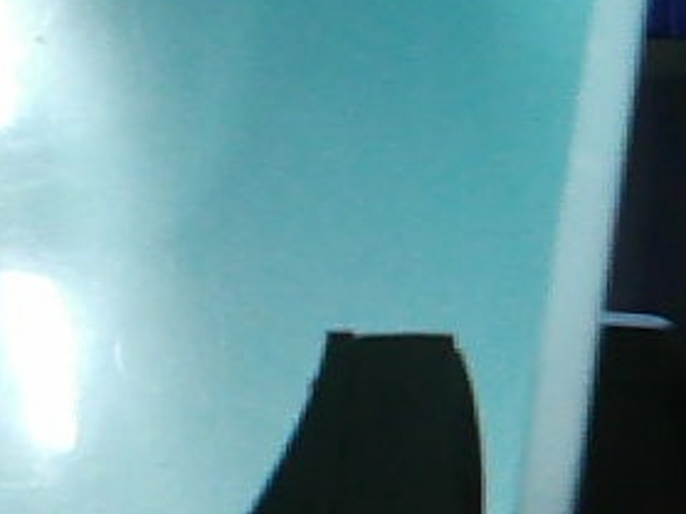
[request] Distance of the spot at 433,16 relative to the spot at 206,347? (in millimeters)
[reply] Somewhere around 67 millimeters.
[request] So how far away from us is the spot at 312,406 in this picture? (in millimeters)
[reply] It's roughly 100 millimeters from the lens.
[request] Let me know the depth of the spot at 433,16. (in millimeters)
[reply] The spot at 433,16 sits about 211 millimeters away.
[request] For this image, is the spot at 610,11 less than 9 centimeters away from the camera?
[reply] No.
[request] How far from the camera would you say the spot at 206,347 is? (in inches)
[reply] Its depth is about 8.0 inches.
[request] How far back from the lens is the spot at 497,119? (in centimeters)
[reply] The camera is 20.7 centimeters from the spot at 497,119.
